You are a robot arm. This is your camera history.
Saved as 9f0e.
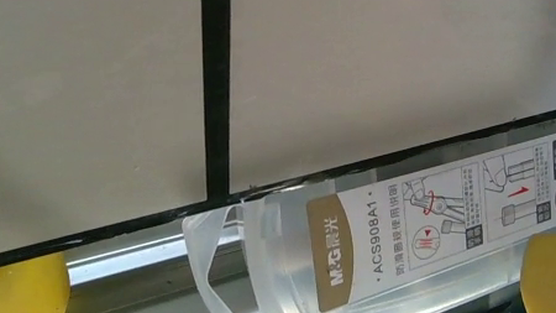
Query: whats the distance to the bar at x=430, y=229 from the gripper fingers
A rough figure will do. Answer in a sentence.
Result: From the fingertips, the distance to the bar at x=430, y=229 comes to 3 centimetres.
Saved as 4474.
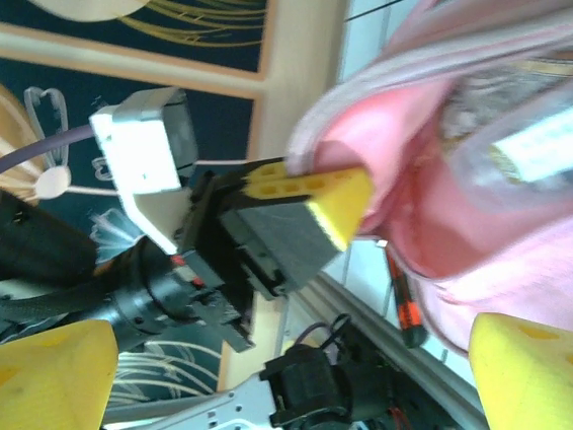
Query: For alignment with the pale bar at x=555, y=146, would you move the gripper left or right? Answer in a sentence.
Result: To center on the pale bar at x=555, y=146, the arm must translate right.
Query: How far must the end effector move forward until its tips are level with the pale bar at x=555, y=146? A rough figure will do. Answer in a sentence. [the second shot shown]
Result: Only counting the approach direction, the pale bar at x=555, y=146 is forward of the fingertip plane by 9 centimetres.
